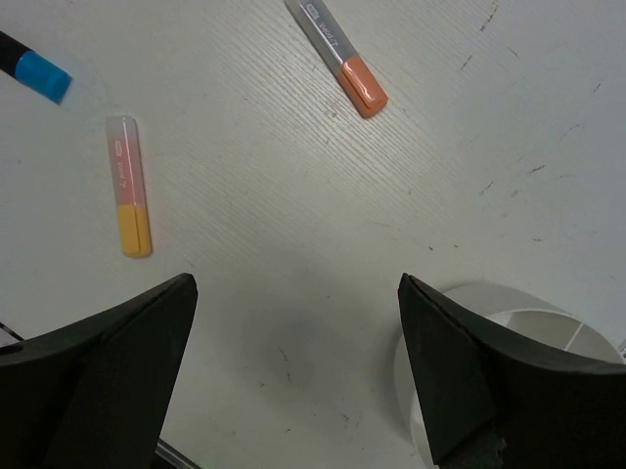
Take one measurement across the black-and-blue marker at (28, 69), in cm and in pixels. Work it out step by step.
Actual span ≈ 2.5 cm
Endpoints: (21, 81), (37, 55)
Span in pixels = √((37 − 21)² + (81 − 55)²) = 31 px
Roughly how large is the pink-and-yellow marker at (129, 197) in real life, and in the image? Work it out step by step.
Actual span ≈ 11.8 cm
Endpoints: (119, 116), (137, 257)
Span in pixels = √((137 − 119)² + (257 − 116)²) = 142 px
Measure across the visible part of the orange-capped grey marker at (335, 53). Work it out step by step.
Actual span ≈ 2.4 cm
Endpoints: (325, 60), (351, 43)
Span in pixels = √((351 − 325)² + (60 − 43)²) = 31 px
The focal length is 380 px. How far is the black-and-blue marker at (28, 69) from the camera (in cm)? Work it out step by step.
Depth = focal length × actual span / span in pixels = 380 × 2.5 / 31 = 30.6 cm
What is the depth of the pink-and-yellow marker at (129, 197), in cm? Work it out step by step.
Depth = focal length × actual span / span in pixels = 380 × 11.8 / 142 = 31.6 cm
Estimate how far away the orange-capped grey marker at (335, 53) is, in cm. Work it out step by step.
Depth = focal length × actual span / span in pixels = 380 × 2.4 / 31 = 29.4 cm
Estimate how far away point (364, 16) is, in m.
0.306
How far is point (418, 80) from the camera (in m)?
0.313
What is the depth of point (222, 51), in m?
0.313
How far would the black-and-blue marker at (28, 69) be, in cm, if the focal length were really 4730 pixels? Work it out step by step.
Depth = focal length × actual span / span in pixels = 4730 × 2.5 / 31 = 381.5 cm
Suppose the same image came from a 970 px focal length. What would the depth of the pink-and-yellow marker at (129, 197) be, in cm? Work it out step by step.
Depth = focal length × actual span / span in pixels = 970 × 11.8 / 142 = 80.6 cm
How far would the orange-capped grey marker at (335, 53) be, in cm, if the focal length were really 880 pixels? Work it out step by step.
Depth = focal length × actual span / span in pixels = 880 × 2.4 / 31 = 68.1 cm
